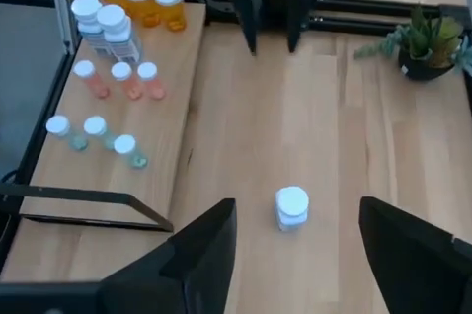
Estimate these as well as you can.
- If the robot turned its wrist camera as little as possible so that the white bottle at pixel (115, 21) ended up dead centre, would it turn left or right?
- left
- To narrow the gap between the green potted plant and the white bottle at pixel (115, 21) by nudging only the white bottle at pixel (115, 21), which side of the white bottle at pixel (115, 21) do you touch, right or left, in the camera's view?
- left
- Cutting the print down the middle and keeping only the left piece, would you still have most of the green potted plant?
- no
